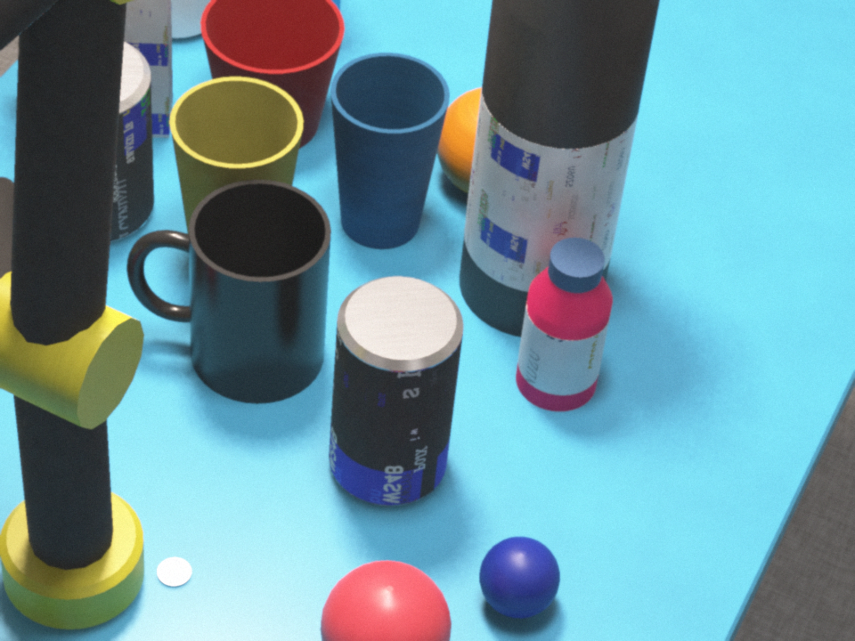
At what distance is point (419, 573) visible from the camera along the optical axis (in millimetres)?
1119

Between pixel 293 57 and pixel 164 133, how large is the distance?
97mm

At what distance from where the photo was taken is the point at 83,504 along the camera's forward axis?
3.599ft

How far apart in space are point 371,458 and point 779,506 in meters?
0.235

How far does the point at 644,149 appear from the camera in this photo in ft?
4.678

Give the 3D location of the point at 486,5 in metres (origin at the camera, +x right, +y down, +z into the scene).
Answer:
(0.040, -0.215, 1.510)

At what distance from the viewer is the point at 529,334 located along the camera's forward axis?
124.3 centimetres

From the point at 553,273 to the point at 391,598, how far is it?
216 millimetres

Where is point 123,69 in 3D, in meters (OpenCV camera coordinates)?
(-0.176, -0.145, 1.278)

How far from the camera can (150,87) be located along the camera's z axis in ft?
4.204

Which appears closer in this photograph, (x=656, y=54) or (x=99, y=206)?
(x=99, y=206)

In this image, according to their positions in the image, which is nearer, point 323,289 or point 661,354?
point 323,289

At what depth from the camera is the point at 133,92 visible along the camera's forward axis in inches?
49.86

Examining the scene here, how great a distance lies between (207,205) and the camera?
1225mm

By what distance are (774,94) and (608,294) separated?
304mm

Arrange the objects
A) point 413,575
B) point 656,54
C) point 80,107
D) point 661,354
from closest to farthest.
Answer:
point 80,107, point 413,575, point 661,354, point 656,54

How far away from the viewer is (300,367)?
125.2 cm
